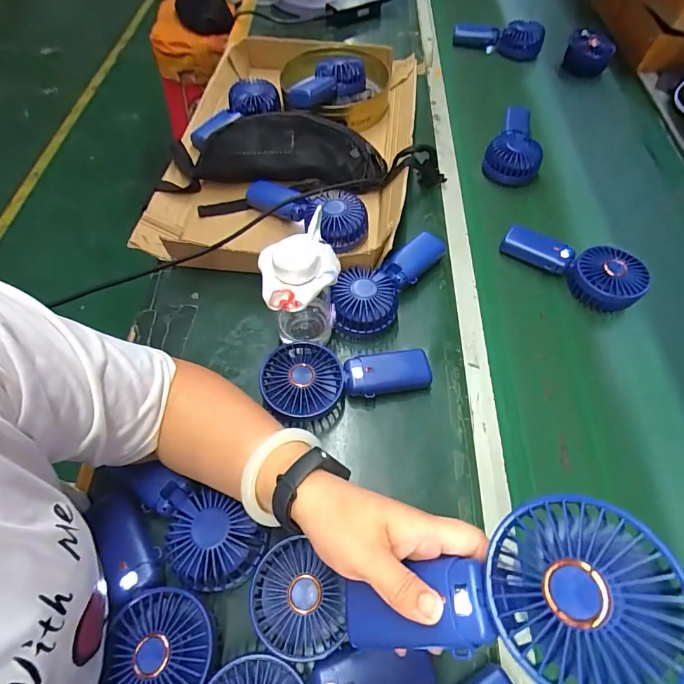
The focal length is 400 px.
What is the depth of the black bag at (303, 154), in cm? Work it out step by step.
Endpoints: (195, 165), (388, 169)
Physical span ≈ 28.6 cm
Span in the image = √((388 − 195)² + (169 − 165)²) = 193 px
Distance from the camera = focal length × physical span / span in the image = 400 × 28.6 / 193 = 59.3 cm
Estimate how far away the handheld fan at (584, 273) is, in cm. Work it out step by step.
Endpoints: (509, 227), (644, 295)
Physical span ≈ 20.8 cm
Span in the image = √((644 − 509)² + (295 − 227)²) = 151 px
Distance from the camera = focal length × physical span / span in the image = 400 × 20.8 / 151 = 55.1 cm
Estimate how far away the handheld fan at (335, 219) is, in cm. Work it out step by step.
Endpoints: (251, 183), (363, 242)
Physical span ≈ 18.0 cm
Span in the image = √((363 − 251)² + (242 − 183)²) = 127 px
Distance from the camera = focal length × physical span / span in the image = 400 × 18.0 / 127 = 56.7 cm
